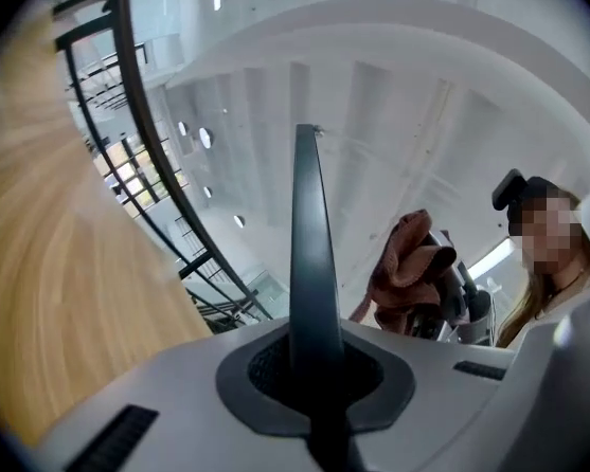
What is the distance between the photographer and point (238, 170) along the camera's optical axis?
582.3cm

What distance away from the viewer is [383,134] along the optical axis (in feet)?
6.763

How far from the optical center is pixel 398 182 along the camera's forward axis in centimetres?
230.0

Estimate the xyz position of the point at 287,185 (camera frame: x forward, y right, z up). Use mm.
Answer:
(4629, -229, 1486)

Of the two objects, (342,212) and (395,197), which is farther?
(342,212)

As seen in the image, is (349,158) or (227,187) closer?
(349,158)

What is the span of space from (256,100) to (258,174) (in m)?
2.310

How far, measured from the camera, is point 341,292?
5.856m

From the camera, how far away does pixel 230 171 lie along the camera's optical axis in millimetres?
6276

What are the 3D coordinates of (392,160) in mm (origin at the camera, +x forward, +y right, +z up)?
(2182, 1549, 1241)

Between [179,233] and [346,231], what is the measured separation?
7.504 metres

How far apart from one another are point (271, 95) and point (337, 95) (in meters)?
1.852

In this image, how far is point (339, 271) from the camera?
5245 millimetres

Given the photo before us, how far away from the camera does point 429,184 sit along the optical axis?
191.3 cm

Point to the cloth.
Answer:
(408, 272)

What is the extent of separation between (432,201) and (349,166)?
5.413 ft

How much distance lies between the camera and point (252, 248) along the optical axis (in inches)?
304.19

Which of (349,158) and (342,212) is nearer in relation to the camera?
(349,158)
